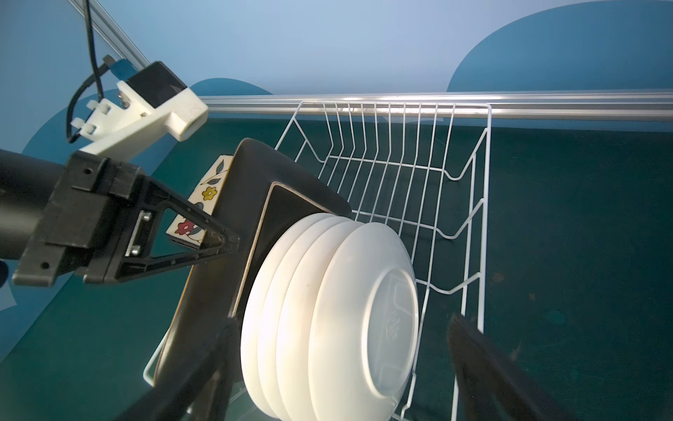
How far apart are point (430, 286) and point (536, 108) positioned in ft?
1.006

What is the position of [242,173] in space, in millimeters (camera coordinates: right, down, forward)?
(-90, -21, 224)

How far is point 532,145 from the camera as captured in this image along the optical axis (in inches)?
16.68

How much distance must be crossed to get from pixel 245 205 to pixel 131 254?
0.089 metres

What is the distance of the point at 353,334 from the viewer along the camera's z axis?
19.3 centimetres

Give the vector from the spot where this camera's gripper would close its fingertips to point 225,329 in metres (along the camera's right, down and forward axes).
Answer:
(-0.042, -0.005, -0.009)

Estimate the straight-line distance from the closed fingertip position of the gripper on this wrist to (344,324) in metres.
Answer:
0.106

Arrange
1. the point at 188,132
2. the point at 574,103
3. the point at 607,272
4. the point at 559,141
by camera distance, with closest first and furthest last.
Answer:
the point at 188,132 < the point at 607,272 < the point at 574,103 < the point at 559,141

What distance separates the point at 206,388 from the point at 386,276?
18.2cm

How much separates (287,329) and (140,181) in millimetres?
144

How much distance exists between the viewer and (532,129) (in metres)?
0.425

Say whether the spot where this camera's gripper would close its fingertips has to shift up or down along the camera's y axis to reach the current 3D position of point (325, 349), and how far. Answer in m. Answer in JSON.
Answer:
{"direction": "down", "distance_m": 0.059}

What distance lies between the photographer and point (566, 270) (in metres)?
0.316

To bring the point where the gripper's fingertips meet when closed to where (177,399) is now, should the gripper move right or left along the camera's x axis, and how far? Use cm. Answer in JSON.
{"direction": "left", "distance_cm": 4.3}

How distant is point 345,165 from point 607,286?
41.6 cm

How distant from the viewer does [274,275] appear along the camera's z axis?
20.8 cm

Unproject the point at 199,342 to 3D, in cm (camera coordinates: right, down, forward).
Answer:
(-11.4, 11.3, 19.5)

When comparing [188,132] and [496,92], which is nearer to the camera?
[188,132]

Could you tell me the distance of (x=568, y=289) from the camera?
30.5 centimetres

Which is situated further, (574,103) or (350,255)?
(574,103)

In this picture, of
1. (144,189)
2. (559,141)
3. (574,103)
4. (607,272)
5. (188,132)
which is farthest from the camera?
(559,141)

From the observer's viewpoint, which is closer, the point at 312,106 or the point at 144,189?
the point at 144,189

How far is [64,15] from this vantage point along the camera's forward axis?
518 millimetres

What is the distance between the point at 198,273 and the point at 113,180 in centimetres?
10.0

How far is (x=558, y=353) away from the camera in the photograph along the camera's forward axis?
277mm

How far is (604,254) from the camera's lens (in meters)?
0.315

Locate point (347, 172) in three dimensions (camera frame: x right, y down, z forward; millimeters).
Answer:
(22, -46, 483)
